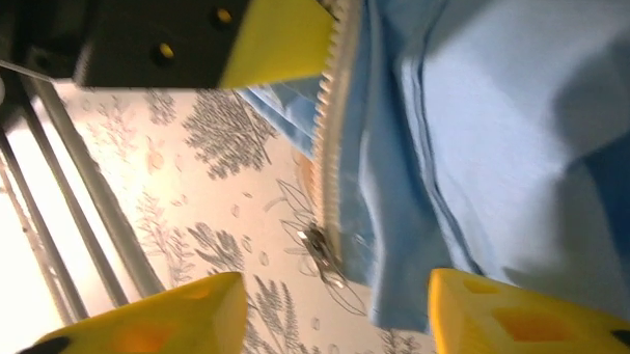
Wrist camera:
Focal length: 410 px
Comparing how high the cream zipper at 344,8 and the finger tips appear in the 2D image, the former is higher.
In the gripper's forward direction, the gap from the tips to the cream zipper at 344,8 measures 4.9 cm.
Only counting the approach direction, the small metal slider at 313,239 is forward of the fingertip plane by 6.0 cm.
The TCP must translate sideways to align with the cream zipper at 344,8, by 0.2 cm to the right.
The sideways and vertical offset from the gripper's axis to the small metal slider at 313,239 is 0.9 cm to the left and 3.5 cm down.
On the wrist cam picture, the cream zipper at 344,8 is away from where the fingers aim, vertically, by 5.6 cm up.
